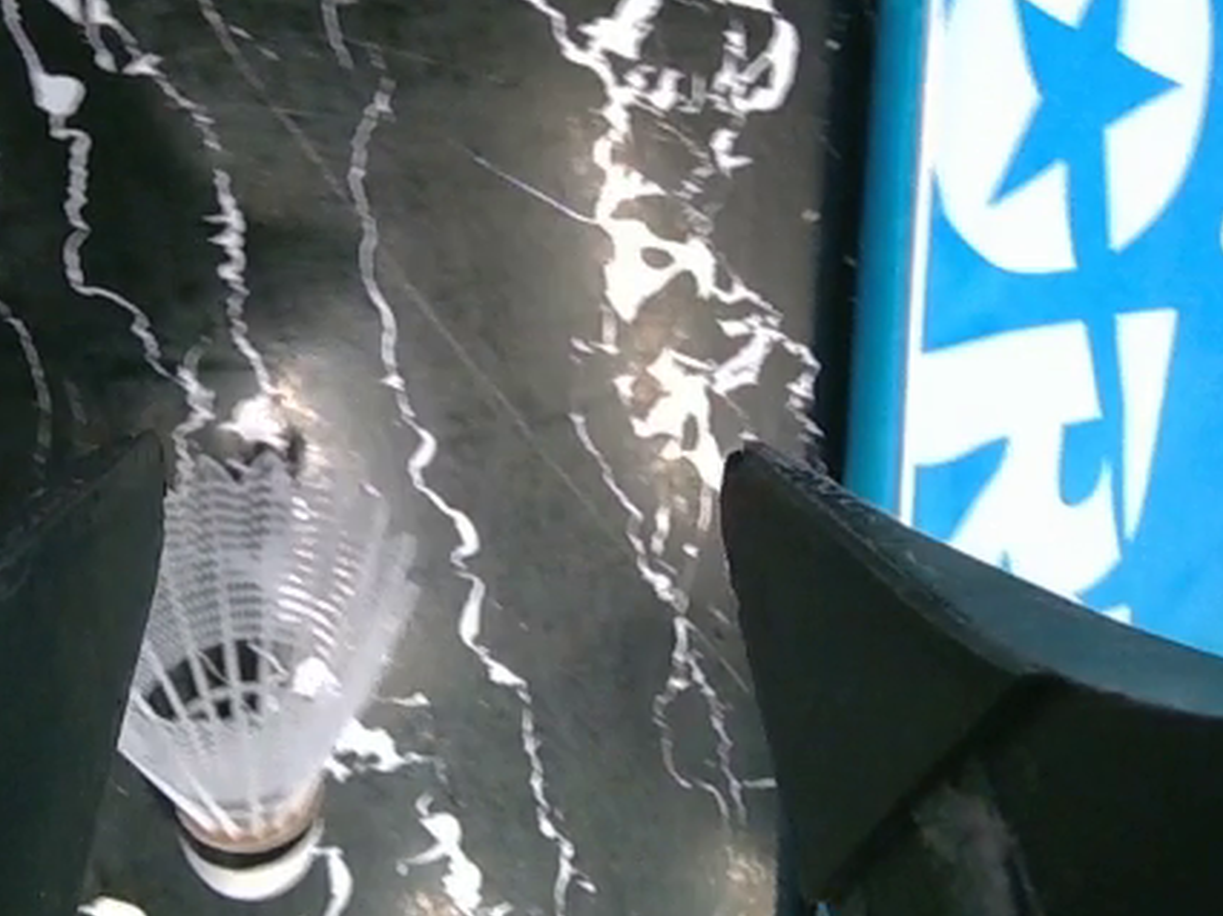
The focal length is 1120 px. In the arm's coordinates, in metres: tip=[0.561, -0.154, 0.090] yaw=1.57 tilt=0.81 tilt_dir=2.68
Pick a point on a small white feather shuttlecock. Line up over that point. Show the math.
Small white feather shuttlecock: pixel (288, 592)
Where the gripper would land: (284, 369)
Gap right in the image: about 0.001 m
Gap up in the image: about -0.046 m
Image right, in the arm's axes = (cos(yaw), sin(yaw)) = (cos(1.57), sin(1.57)) = (0.001, 1.000)
Image up, in the arm's axes = (-sin(yaw), cos(yaw)) = (-1.000, 0.001)
Move = gap right * image right + gap up * image up = 0.001 * (0.001, 1.000) + (-0.046) * (-1.000, 0.001) = (0.046, 0.001) m
New position = tip + move = (0.561, -0.154) + (0.046, 0.001) = (0.607, -0.153) m
Length of the move = sqrt(0.046^2 + 0.001^2) = 0.046 m
Lined up to begin with (within 0.02 m)? 0.046 >= 0.02, so no
